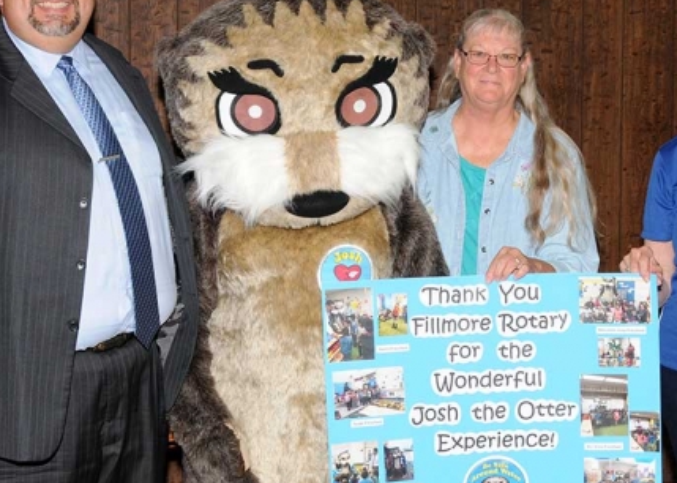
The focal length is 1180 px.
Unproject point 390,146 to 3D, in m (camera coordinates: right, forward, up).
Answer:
(0.11, 2.44, 0.20)

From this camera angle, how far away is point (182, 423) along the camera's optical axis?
2513 mm

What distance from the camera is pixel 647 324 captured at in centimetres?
243

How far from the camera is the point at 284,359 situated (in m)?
2.47

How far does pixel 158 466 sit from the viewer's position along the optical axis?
8.00 ft

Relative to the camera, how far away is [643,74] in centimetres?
401

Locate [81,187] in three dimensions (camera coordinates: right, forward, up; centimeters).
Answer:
(-47, 219, 10)

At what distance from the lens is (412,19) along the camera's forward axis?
11.9 ft

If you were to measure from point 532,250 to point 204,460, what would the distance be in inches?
33.3

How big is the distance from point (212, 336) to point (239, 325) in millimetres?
70

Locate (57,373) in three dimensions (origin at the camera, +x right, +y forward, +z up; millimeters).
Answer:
(-515, 2181, -242)

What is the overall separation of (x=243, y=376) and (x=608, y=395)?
766 millimetres

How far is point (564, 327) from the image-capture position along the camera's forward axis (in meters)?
2.45

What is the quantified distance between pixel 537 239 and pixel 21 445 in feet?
3.83

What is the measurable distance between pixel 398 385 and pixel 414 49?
0.72 metres

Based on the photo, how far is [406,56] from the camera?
252 cm

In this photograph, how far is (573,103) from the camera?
3.92 meters

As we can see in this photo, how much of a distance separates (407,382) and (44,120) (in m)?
0.89
